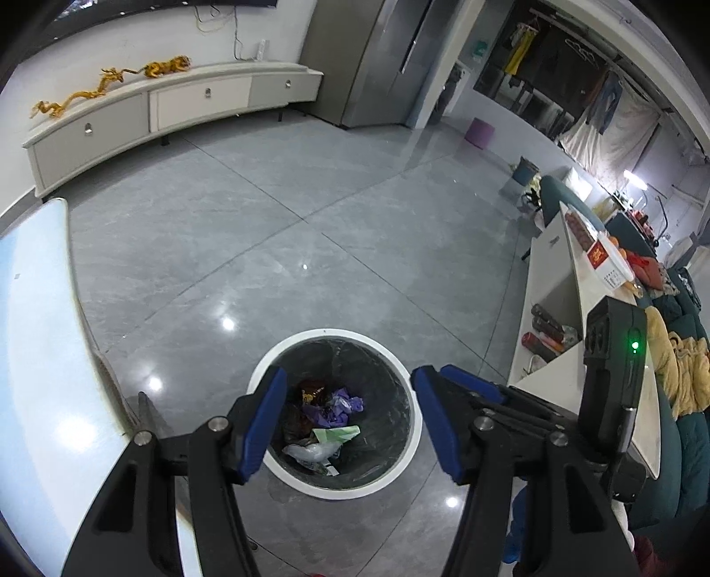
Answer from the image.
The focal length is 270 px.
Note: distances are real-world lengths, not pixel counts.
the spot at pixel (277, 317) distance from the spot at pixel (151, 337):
342 millimeters.
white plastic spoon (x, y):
White plastic spoon not visible.
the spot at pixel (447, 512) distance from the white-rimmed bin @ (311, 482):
461 millimeters.
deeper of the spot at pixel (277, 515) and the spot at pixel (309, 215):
The spot at pixel (309, 215).
